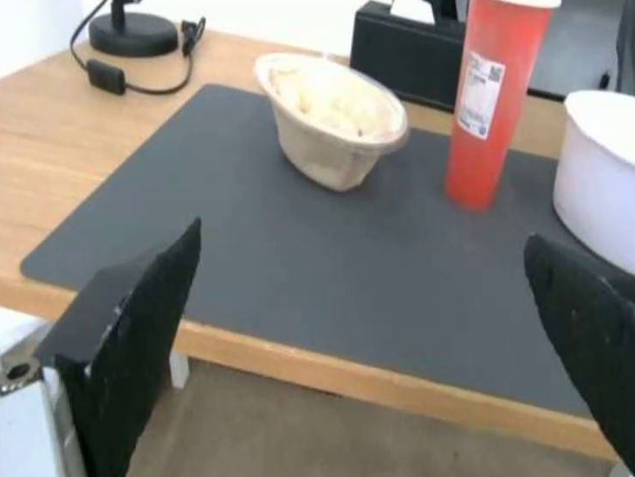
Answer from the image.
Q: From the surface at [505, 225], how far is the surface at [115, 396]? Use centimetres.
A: 43.9cm
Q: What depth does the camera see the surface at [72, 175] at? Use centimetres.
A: 42.7cm
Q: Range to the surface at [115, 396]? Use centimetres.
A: 8.9cm
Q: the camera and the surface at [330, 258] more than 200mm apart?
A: yes
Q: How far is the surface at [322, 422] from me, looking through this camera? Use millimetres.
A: 1241mm
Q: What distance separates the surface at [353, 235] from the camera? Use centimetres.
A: 40.4cm
